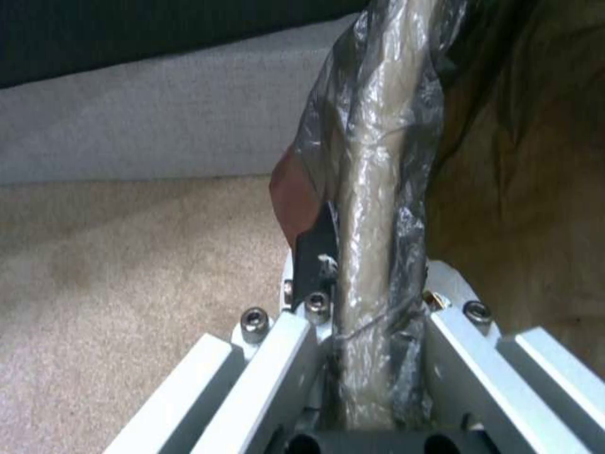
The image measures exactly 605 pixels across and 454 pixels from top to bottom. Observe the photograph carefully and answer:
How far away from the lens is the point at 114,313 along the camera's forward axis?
421mm

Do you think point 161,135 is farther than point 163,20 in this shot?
Yes

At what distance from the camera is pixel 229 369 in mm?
85

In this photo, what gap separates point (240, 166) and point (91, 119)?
0.198 m

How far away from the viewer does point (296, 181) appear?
0.565ft

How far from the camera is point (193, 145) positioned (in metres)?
0.437

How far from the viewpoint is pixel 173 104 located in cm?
38.5

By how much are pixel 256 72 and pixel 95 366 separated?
0.348m

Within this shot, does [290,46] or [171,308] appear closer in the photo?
[290,46]

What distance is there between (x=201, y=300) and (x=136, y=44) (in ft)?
0.815

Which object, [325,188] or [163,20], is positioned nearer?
[325,188]

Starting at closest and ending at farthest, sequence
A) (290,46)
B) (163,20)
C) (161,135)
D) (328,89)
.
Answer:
1. (328,89)
2. (163,20)
3. (290,46)
4. (161,135)

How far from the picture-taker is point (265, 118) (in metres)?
0.413

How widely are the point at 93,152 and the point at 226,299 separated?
248 millimetres

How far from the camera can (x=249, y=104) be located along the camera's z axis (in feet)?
1.301

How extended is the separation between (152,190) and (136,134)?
0.086 m

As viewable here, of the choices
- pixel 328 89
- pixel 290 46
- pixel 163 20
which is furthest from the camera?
pixel 290 46

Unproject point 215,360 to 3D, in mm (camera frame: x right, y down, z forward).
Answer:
(-24, 27, 84)

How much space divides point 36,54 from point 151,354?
27.7cm

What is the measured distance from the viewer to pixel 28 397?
37.9 centimetres

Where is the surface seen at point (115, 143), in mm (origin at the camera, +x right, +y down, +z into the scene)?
(-261, -91, 425)

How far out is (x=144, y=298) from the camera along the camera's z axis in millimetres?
429

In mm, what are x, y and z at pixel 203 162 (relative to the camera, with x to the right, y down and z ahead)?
(-149, -77, 464)
